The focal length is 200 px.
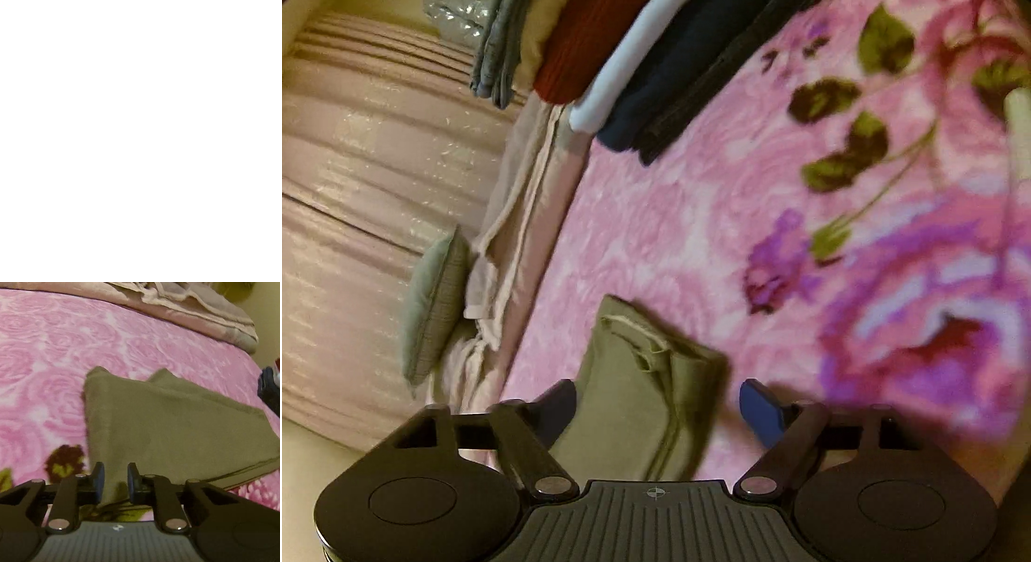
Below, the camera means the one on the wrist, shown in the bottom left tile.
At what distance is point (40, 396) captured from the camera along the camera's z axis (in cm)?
22.8

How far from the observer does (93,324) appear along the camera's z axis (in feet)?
1.411

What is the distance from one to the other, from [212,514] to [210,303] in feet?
2.959

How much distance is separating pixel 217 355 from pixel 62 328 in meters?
0.546

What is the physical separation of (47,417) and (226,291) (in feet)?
7.827

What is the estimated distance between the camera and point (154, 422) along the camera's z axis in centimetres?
25.3

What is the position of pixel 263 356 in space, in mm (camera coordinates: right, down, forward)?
(1231, -626, 1637)

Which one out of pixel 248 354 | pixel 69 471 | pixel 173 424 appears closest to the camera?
pixel 69 471

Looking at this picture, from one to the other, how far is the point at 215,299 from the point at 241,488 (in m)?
0.837

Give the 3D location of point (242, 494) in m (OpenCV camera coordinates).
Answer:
(0.157, 0.109, 0.262)

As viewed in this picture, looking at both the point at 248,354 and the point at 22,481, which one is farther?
the point at 248,354

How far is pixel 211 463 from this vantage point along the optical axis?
0.822 ft

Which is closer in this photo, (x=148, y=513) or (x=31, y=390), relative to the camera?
(x=148, y=513)

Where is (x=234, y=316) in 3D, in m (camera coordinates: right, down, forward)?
(0.482, -0.510, 0.817)

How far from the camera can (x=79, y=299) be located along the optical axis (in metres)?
0.511

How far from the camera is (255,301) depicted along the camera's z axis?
158.3cm

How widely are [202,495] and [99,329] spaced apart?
1.426 feet

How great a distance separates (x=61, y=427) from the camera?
0.213m

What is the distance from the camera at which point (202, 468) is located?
23.7 cm

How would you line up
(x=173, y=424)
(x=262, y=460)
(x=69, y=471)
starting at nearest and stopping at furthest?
1. (x=69, y=471)
2. (x=173, y=424)
3. (x=262, y=460)

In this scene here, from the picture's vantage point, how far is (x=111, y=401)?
237 mm

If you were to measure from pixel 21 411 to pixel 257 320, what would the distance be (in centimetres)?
221.9

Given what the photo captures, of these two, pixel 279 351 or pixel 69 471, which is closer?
pixel 69 471
